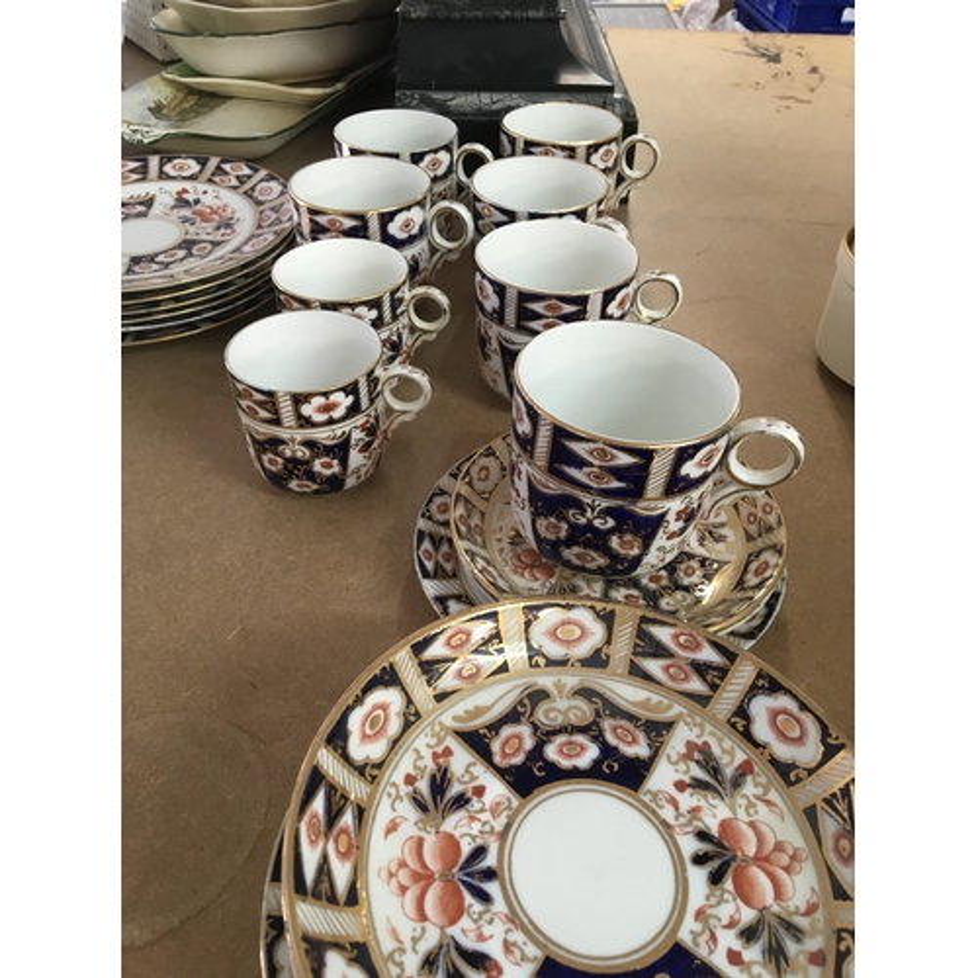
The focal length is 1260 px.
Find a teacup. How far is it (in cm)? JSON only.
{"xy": [628, 443], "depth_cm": 48.5}
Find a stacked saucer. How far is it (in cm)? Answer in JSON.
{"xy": [513, 568], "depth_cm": 54.2}
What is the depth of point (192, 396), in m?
0.66
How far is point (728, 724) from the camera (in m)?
0.48
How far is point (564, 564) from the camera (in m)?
0.54
